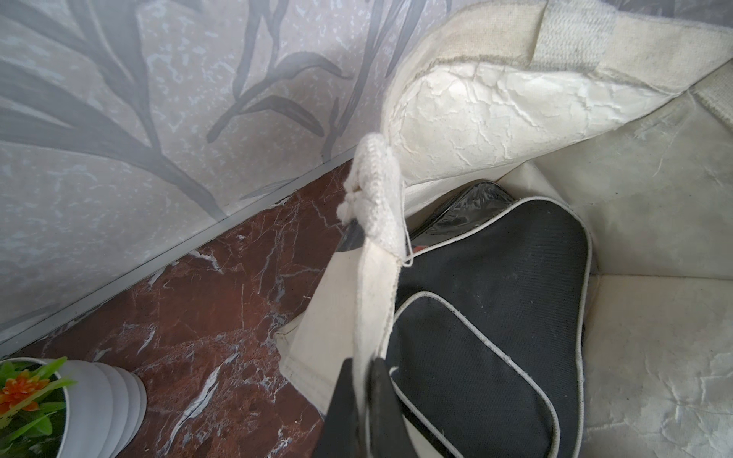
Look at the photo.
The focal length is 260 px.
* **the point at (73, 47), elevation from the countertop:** 24.9 cm.
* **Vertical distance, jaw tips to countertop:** 27.5 cm.
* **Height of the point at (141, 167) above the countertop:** 13.2 cm.
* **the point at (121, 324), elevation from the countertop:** 0.0 cm.
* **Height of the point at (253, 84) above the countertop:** 16.4 cm.
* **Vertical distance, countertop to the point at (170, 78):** 20.4 cm.
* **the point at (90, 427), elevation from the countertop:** 9.3 cm.
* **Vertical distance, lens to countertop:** 38.2 cm.
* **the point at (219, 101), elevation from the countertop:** 16.3 cm.
